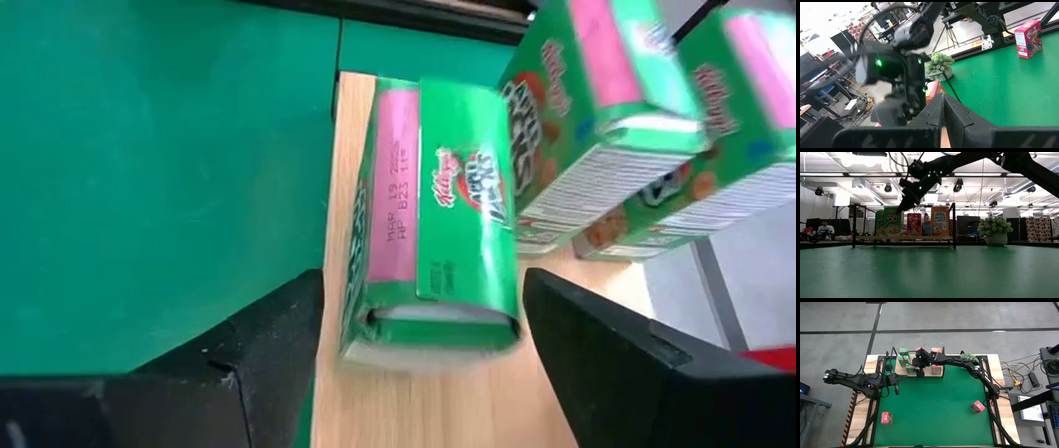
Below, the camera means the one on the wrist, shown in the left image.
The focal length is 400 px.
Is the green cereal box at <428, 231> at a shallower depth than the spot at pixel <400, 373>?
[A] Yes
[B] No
A
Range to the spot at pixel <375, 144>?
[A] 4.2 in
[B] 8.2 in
A
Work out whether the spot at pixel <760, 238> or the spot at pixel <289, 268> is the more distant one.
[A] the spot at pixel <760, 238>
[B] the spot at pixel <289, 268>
A
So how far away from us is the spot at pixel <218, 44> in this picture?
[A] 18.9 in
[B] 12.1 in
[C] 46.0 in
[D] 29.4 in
B
